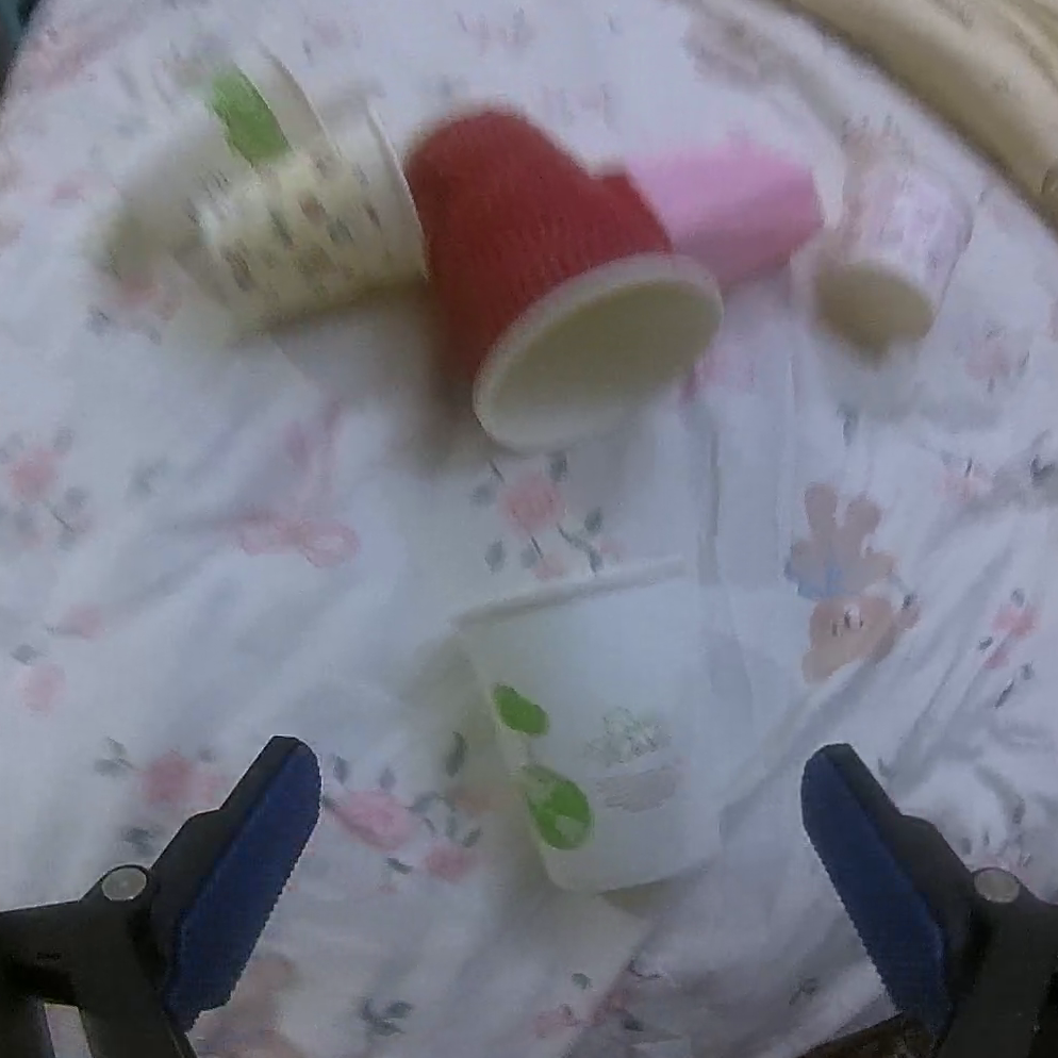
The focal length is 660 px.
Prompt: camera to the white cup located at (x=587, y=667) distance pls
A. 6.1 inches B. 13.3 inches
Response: A.

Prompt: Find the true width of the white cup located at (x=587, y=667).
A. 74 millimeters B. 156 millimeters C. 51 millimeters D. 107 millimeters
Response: C.

